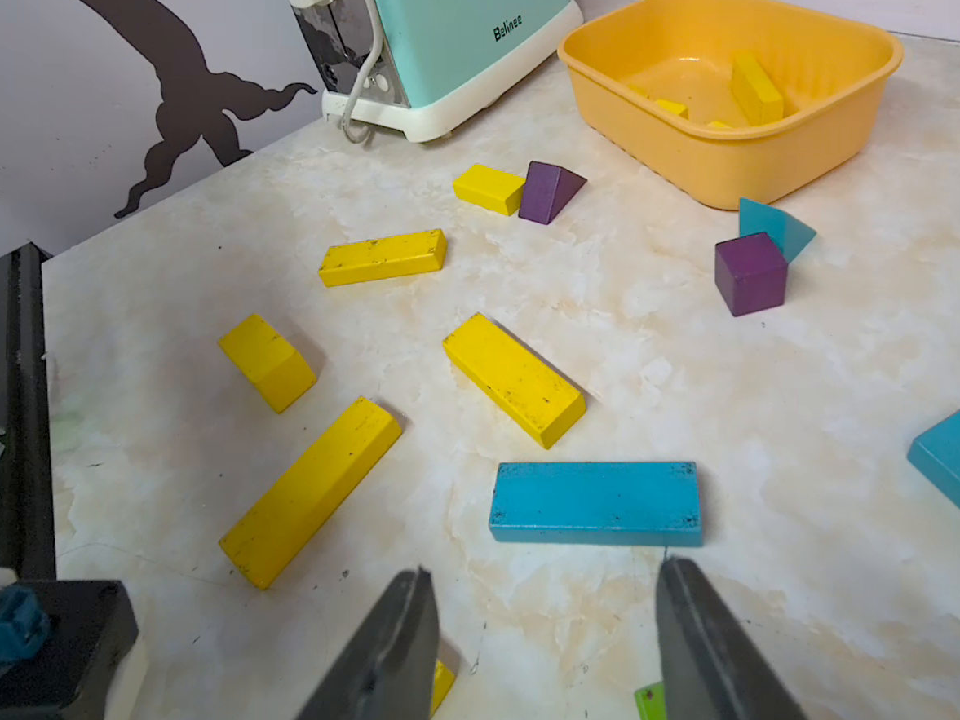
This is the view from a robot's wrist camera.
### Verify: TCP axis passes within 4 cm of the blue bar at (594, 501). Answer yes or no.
No.

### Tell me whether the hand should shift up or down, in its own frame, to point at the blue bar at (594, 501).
It's down.

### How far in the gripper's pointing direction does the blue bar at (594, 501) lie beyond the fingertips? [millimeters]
111 mm or so.

